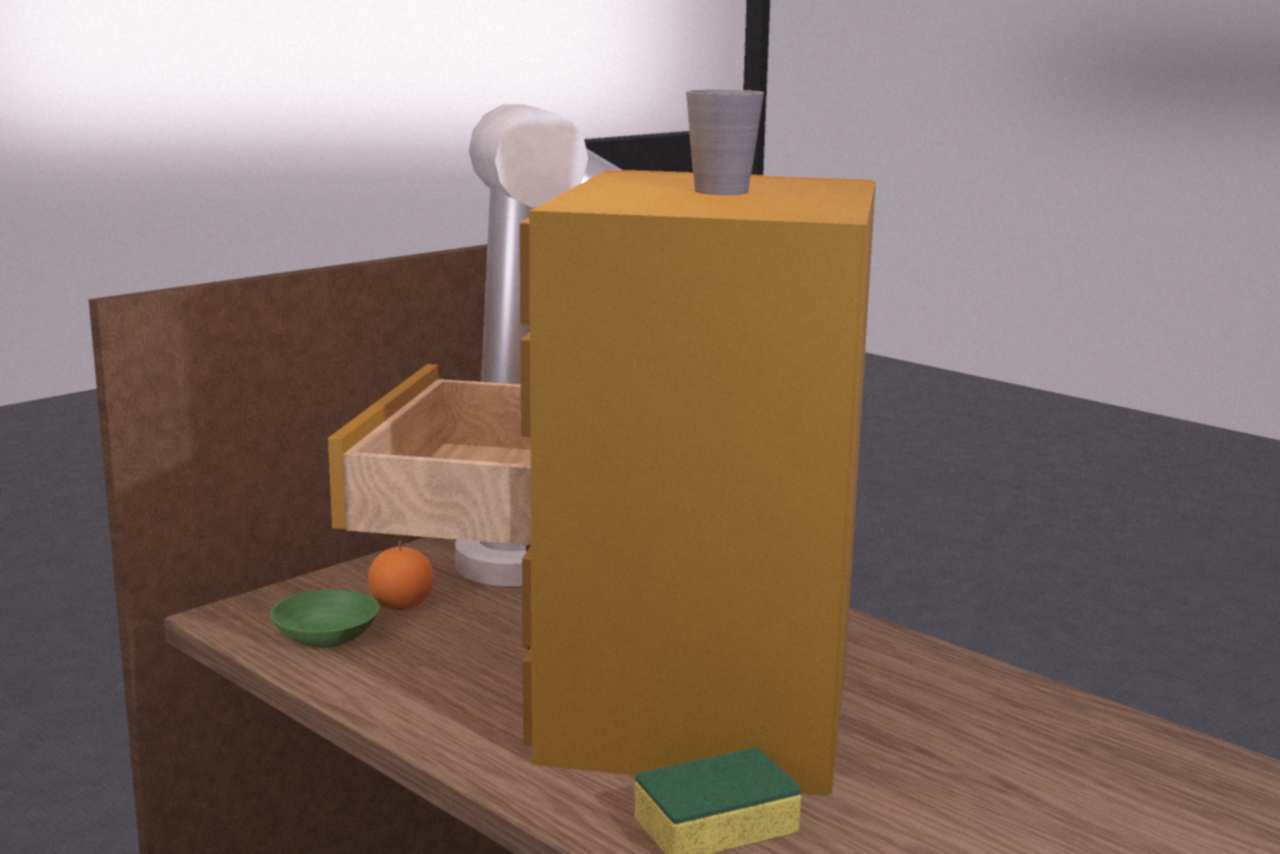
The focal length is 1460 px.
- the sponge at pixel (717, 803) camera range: 1.14 metres
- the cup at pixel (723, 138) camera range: 1.23 metres
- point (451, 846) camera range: 2.05 metres
